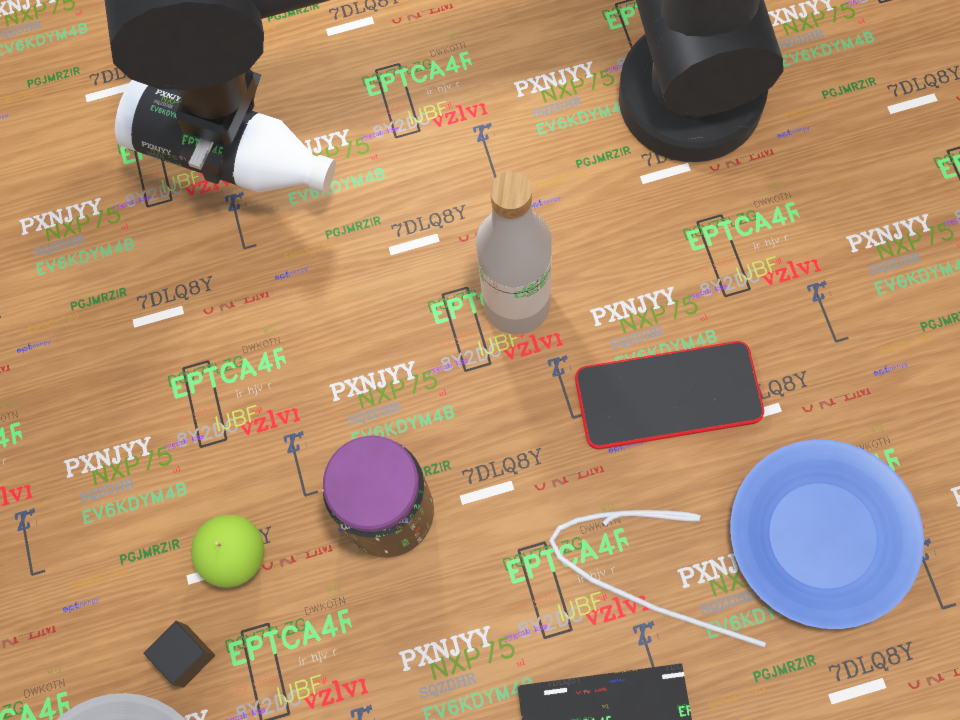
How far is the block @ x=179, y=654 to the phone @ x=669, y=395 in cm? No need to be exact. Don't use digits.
Forty-six centimetres
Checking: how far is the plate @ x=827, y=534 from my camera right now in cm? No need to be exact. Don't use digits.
One hundred five centimetres
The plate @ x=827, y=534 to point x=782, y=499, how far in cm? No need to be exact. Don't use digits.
Five centimetres
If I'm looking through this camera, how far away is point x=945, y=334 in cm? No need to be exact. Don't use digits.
One hundred ten centimetres
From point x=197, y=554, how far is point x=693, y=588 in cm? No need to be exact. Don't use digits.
Forty-one centimetres
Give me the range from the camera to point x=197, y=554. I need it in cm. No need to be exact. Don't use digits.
One hundred two centimetres
